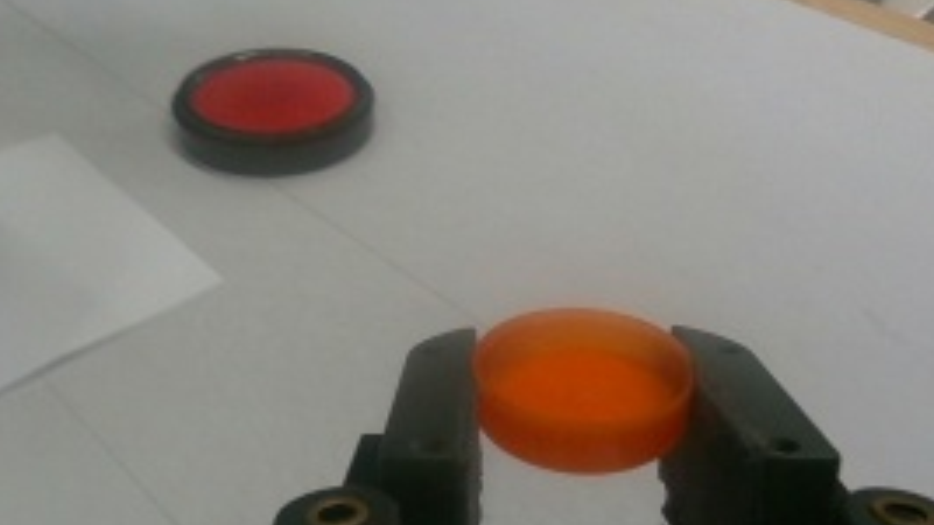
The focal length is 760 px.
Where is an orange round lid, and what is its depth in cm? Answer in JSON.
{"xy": [582, 369], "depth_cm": 8.5}
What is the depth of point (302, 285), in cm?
21.5
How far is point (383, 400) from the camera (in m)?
0.19
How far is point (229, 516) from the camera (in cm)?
16.2
